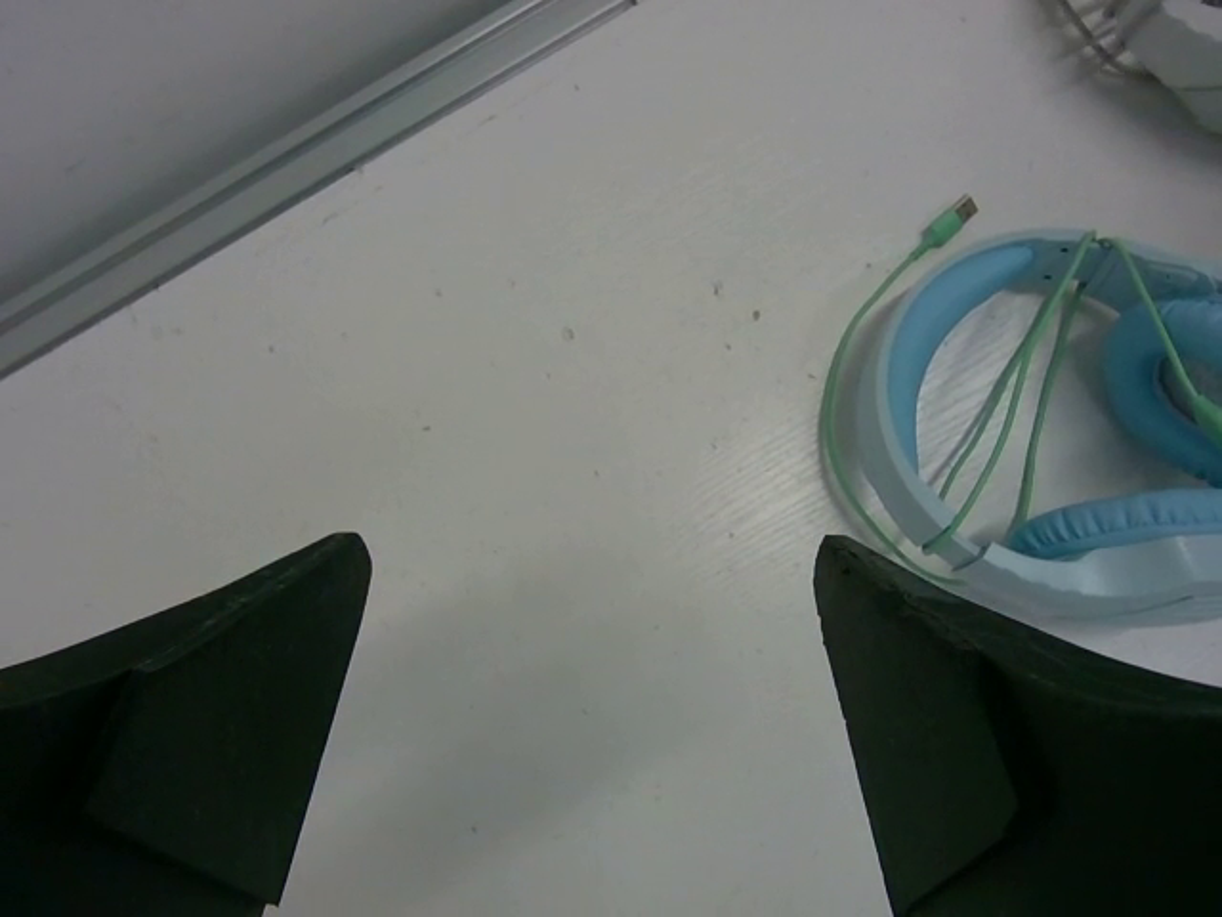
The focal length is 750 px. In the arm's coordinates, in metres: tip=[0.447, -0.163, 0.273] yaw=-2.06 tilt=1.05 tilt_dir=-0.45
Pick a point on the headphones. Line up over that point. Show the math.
Headphones: at (1138, 553)
Where the gripper would land: (641, 579)
Offset right in the picture ≈ 0.216 m
Offset up in the picture ≈ 0.006 m
Picture right, in the arm's axes = (cos(yaw), sin(yaw)) = (cos(-2.06), sin(-2.06)) = (-0.470, -0.883)
Picture up, in the arm's axes = (-sin(yaw), cos(yaw)) = (0.883, -0.470)
Move = offset right · picture right + offset up · picture up = 0.216 · (-0.470, -0.883) + 0.006 · (0.883, -0.470) = (-0.096, -0.194) m
Goal = tip + move = (0.447, -0.163) + (-0.096, -0.194) = (0.351, -0.357) m
Length of the move = √((-0.096)² + (-0.194)²) = 0.216 m
Lined up already (within 0.02 m)? 0.216 ≥ 0.02, so no
